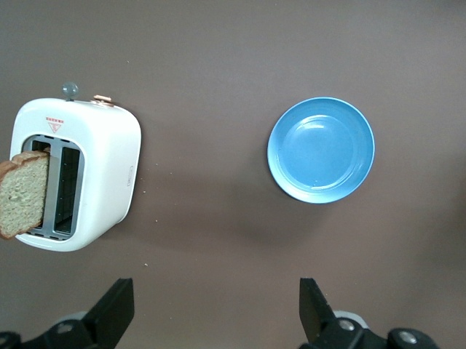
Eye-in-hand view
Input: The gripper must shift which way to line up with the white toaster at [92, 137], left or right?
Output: The white toaster at [92, 137]? left.
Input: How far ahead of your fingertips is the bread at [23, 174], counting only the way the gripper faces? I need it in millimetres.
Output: 198 mm forward.
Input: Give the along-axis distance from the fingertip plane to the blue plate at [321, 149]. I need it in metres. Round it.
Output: 0.38 m in the pointing direction.
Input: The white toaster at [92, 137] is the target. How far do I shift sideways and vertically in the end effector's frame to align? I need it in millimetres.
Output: You'd move 185 mm left and 97 mm up.
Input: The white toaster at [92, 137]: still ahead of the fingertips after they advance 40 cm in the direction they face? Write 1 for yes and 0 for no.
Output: 0
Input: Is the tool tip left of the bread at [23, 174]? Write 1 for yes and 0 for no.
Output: 0
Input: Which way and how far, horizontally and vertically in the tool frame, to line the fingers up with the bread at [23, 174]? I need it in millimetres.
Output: The gripper should go 261 mm left and 49 mm up.
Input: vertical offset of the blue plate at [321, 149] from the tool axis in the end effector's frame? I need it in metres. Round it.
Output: Go 0.08 m up.
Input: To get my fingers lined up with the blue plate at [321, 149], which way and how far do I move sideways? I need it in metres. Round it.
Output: 0.17 m right, roughly.
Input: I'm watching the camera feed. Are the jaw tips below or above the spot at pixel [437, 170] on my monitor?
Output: The jaw tips appear below the spot at pixel [437, 170] in the frame.
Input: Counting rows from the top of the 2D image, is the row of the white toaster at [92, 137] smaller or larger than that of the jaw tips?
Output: The row number is smaller for the white toaster at [92, 137].
